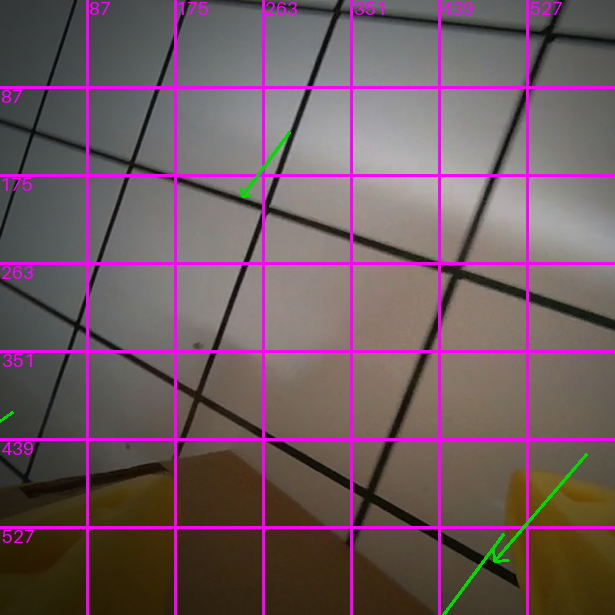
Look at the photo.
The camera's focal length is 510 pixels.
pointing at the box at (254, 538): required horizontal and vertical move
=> left by 31 mm, down by 86 mm
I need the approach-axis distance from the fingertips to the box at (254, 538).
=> 62 mm
